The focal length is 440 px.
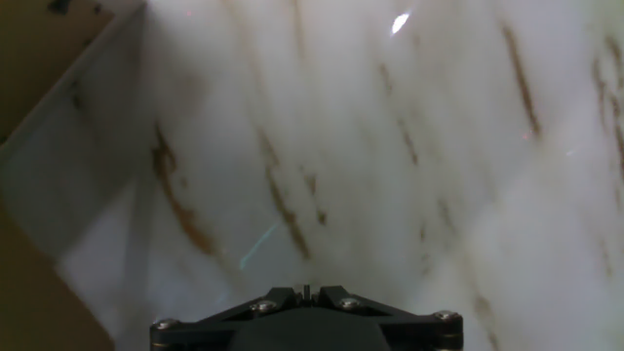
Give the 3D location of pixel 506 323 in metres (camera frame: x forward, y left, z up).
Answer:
(0.323, -0.140, -0.111)

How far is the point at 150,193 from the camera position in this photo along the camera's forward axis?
335mm

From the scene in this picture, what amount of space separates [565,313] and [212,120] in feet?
0.975

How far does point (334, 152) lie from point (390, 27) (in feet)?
0.341

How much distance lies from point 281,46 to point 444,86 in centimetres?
12.7

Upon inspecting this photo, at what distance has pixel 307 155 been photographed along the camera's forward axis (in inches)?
13.12

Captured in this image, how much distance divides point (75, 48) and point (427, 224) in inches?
10.94

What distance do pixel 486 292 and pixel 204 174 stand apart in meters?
0.227

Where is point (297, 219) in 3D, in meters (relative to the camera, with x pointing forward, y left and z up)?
(0.331, 0.013, -0.036)

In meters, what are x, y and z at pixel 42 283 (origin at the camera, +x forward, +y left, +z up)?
(0.317, 0.196, -0.080)

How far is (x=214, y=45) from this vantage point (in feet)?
1.113

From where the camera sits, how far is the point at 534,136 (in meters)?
0.329

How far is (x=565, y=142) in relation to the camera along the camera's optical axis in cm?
32.8

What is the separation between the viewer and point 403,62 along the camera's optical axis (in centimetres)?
33.4

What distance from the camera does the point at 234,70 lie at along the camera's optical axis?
0.338 metres

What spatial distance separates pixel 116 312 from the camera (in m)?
0.332

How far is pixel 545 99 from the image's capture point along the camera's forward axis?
330 millimetres

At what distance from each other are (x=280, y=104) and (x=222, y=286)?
5.64 inches
